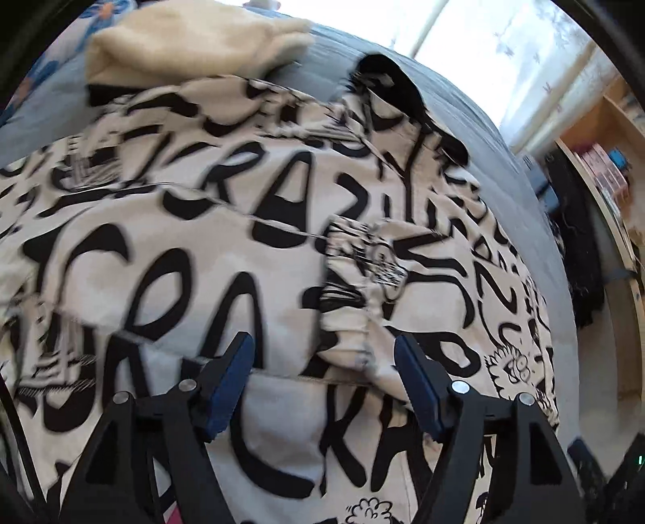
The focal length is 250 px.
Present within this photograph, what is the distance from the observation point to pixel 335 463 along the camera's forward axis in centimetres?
12.2

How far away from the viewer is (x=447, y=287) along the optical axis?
21.1 cm

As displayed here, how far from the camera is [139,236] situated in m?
0.122

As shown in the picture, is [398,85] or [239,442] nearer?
[239,442]

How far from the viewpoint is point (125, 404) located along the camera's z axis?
0.172ft

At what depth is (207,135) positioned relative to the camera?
182 mm

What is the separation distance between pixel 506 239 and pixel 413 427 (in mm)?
330

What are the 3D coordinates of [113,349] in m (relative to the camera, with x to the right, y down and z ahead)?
(-0.111, 0.041, 0.094)

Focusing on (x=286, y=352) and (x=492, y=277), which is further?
(x=492, y=277)

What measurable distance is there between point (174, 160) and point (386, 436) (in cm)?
25.9

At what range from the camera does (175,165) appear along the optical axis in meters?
0.153

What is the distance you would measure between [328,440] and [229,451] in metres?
0.060

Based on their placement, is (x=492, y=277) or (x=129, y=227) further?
(x=492, y=277)

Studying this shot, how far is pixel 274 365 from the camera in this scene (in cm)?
13.5

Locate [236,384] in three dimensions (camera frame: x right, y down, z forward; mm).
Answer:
(-33, 43, 86)

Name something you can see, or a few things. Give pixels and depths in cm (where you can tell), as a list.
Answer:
- folded cream cloth (182, 44)
- wooden shelf (605, 161)
- large cream garment (173, 258): 13.3 cm

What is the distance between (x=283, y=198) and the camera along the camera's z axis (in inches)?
7.26

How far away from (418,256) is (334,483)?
0.193 metres
